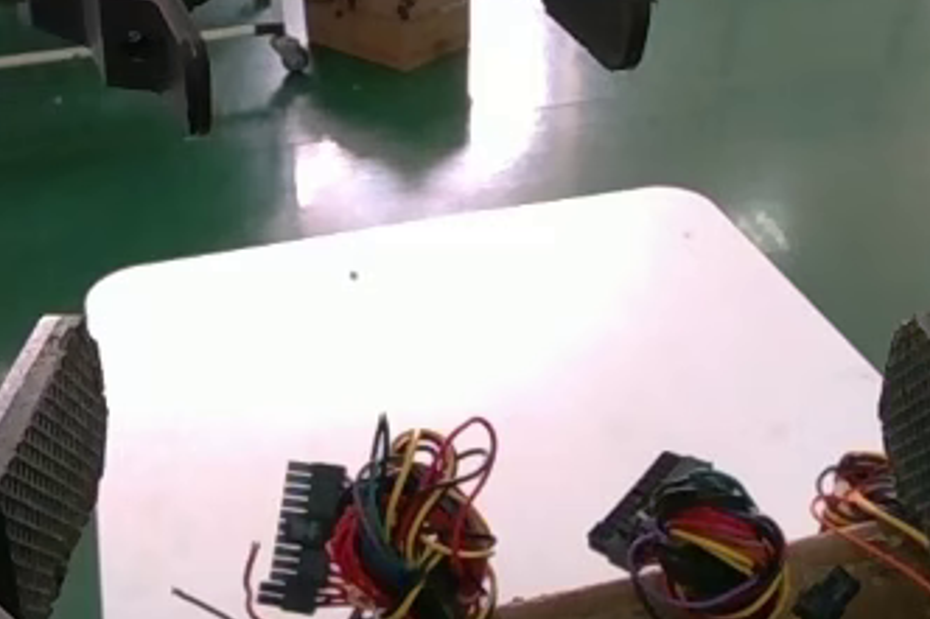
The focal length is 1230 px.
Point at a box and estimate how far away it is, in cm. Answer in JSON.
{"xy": [385, 7], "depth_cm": 268.9}
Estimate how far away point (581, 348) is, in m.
0.896
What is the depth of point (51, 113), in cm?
271.9
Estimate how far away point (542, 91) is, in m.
2.685
